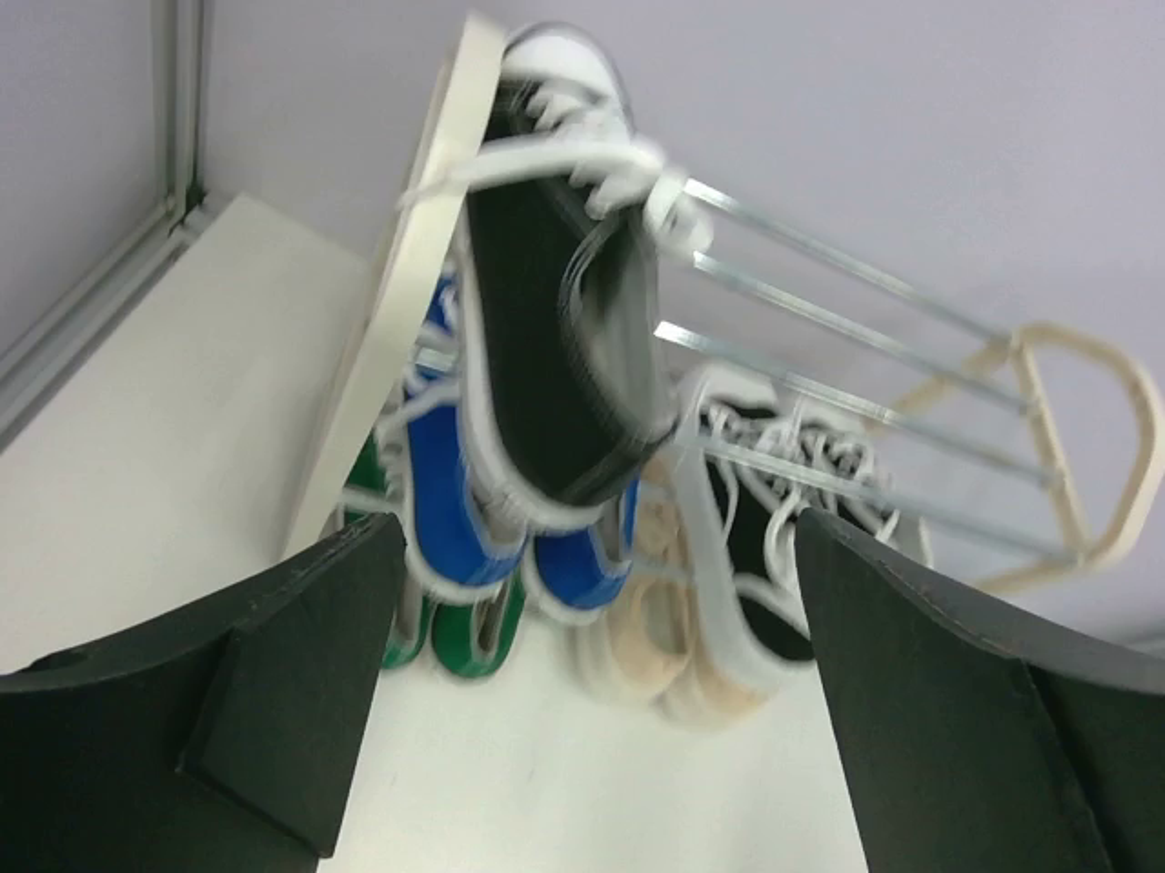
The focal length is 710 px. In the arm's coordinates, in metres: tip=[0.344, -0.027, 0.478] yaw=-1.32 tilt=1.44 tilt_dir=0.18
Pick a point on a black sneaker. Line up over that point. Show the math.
Black sneaker: at (568, 408)
Where the gripper would land: (283, 765)
Gap right in the picture ~ 0.018 m
Gap up in the picture ~ 0.067 m
Picture right, in the arm's axes = (cos(yaw), sin(yaw)) = (cos(-1.32), sin(-1.32)) = (0.248, -0.969)
Picture up, in the arm's axes = (-sin(yaw), cos(yaw)) = (0.969, 0.248)
Move = gap right * picture right + gap up * picture up = 0.018 * (0.248, -0.969) + 0.067 * (0.969, 0.248) = (0.069, -0.001) m
New position = tip + move = (0.344, -0.027) + (0.069, -0.001) = (0.413, -0.028) m
Distance to move = sqrt(0.069**2 + (-0.001)**2) = 0.069 m
Lined up already (within 0.02 m)? 0.069 >= 0.02, so no
